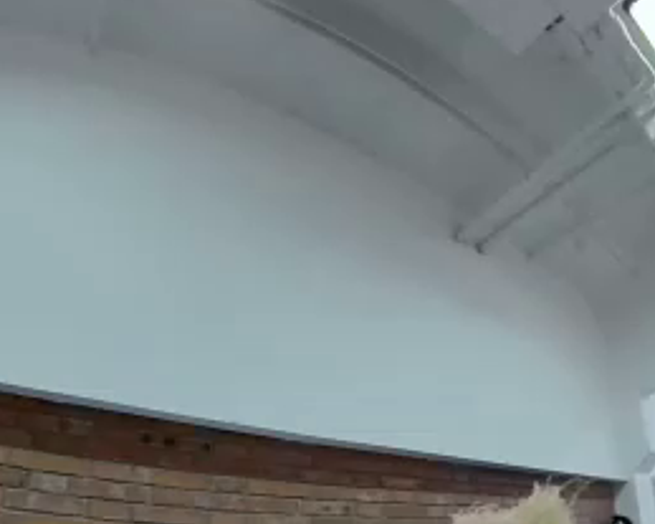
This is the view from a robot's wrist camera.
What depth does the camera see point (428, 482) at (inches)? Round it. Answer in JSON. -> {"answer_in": 57}
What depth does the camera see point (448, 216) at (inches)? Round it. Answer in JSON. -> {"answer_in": 101}
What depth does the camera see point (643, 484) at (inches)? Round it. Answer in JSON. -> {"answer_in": 86}
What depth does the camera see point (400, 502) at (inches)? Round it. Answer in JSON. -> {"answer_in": 52}
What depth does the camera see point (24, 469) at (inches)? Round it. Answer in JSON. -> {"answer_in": 33}
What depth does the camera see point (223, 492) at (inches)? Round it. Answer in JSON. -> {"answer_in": 41}
